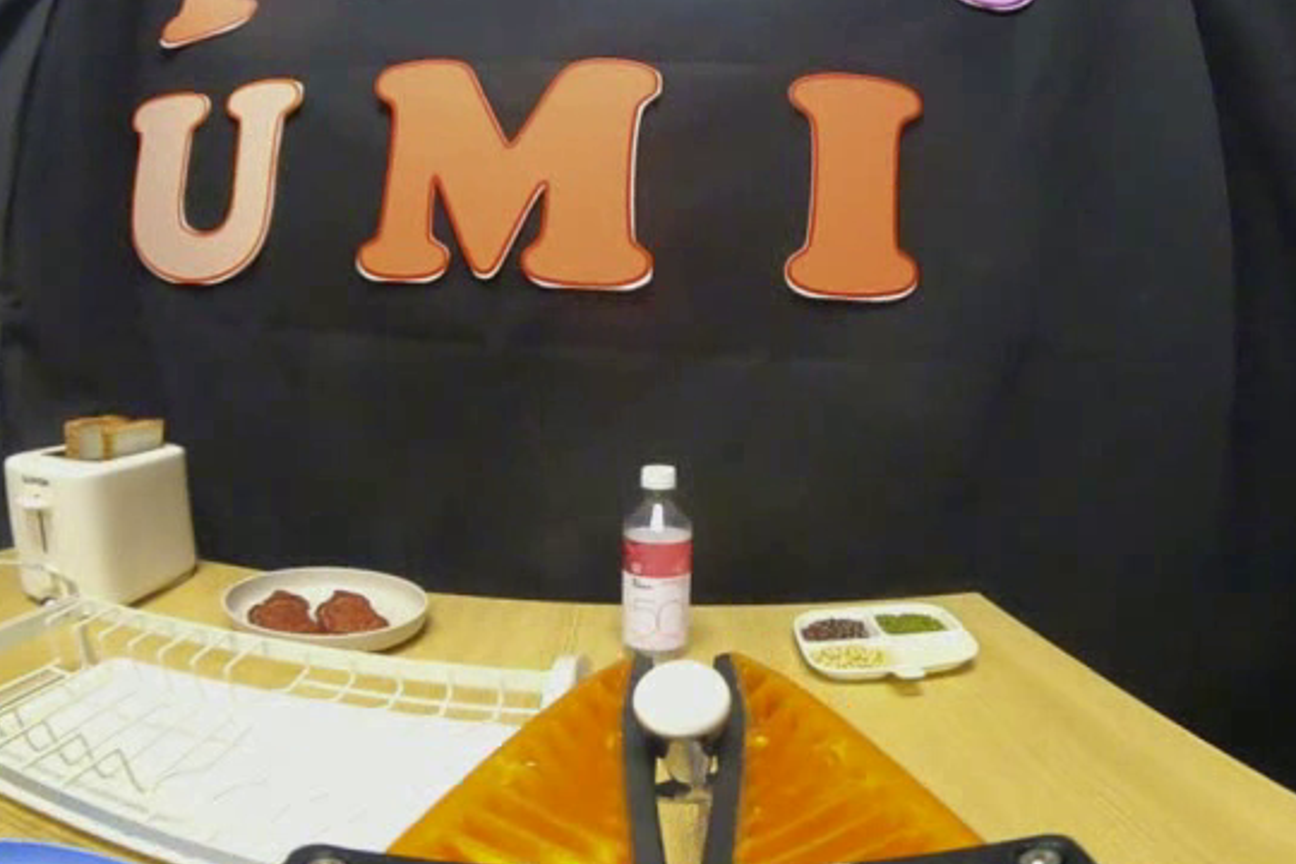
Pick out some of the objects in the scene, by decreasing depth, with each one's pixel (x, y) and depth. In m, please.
orange letter: [166, 126]; 0.898 m
orange letter: [574, 152]; 0.877 m
orange letter: [850, 253]; 0.864 m
plastic bottle: [658, 531]; 0.616 m
white toaster: [118, 529]; 0.577 m
white divided tray: [951, 644]; 0.573 m

